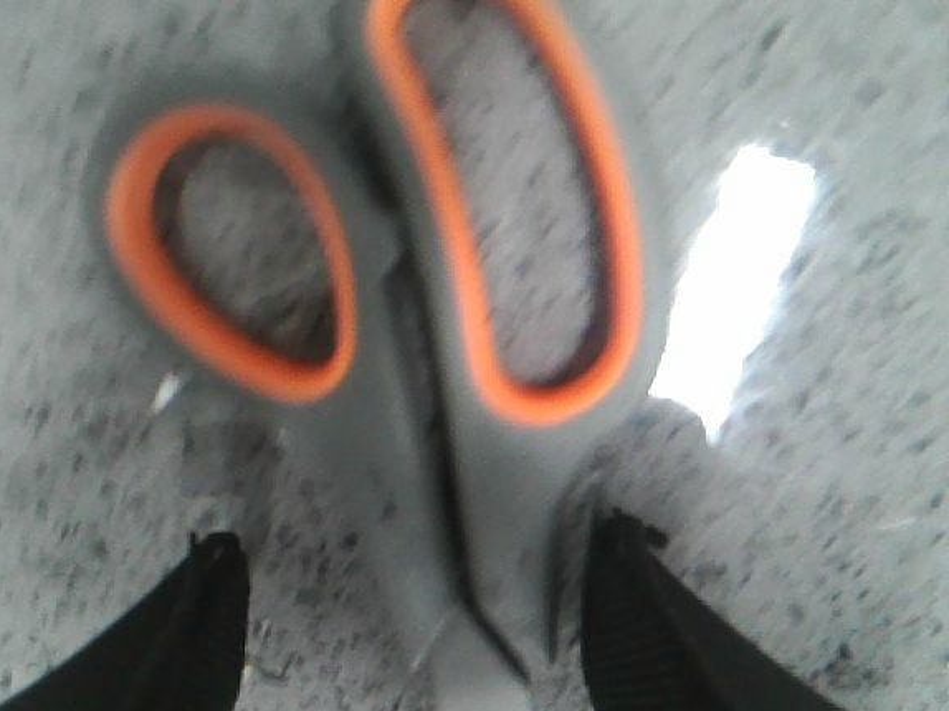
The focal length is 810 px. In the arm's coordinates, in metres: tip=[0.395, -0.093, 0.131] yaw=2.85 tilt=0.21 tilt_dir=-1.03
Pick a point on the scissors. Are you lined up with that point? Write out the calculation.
Scissors: pixel (455, 513)
Going straight down, the gripper lands at: (422, 580)
Gap right in the picture ~ 0.004 m
Gap up in the picture ~ 0.010 m
Picture right, in the arm's axes = (cos(yaw), sin(yaw)) = (cos(2.85), sin(2.85)) = (-0.958, 0.287)
Picture up, in the arm's axes = (-sin(yaw), cos(yaw)) = (-0.287, -0.958)
Move = gap right * picture right + gap up * picture up = 0.004 * (-0.958, 0.287) + 0.010 * (-0.287, -0.958) = (-0.007, -0.008) m
New position = tip + move = (0.395, -0.093) + (-0.007, -0.008) = (0.388, -0.101) m
Length of the move = sqrt((-0.007)**2 + (-0.008)**2) = 0.011 m
Lined up (within 0.02 m)? 0.011 < 0.02, so yes
